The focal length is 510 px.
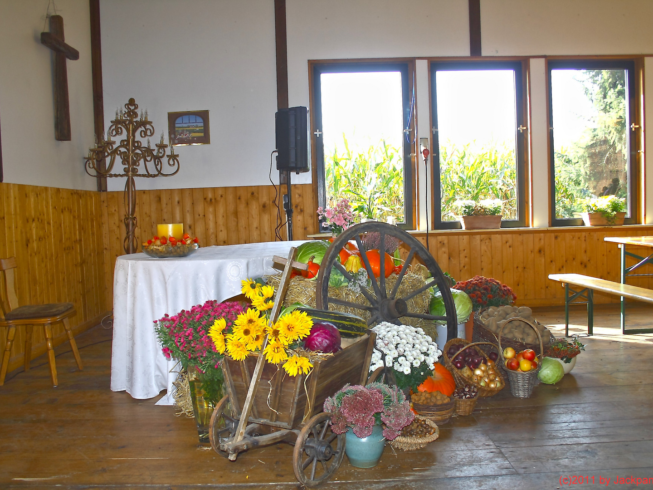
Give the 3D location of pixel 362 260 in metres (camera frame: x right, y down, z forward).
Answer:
(0.17, 0.08, 2.46)

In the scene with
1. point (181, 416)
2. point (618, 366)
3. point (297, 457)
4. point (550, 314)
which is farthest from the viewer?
point (550, 314)

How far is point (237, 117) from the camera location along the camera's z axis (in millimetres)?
5203

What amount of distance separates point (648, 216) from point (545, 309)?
1.57 m

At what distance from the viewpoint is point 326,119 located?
5.35 metres

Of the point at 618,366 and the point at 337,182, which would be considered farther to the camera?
the point at 337,182

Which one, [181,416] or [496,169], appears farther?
[496,169]

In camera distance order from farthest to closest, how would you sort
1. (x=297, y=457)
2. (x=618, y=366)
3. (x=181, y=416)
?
1. (x=618, y=366)
2. (x=181, y=416)
3. (x=297, y=457)

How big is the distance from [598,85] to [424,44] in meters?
1.95

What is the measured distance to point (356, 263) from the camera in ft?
8.88

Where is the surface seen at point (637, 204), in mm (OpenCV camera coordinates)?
(3338, -431, 5529)

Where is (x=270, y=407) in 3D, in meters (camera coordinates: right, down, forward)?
(-0.21, 0.61, 1.89)

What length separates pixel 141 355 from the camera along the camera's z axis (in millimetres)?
2754

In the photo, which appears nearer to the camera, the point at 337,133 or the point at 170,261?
the point at 170,261

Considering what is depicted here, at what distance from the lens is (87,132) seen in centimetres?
496

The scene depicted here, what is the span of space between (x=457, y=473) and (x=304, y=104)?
4.09 meters

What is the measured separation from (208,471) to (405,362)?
3.09 ft

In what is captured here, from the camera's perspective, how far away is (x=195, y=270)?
2708 millimetres

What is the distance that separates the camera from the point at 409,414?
1953 mm

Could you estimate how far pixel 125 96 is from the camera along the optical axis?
5.16 m

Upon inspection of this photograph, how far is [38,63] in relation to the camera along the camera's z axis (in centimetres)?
406

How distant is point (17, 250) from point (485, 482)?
339 centimetres

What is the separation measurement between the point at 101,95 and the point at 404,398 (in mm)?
4579
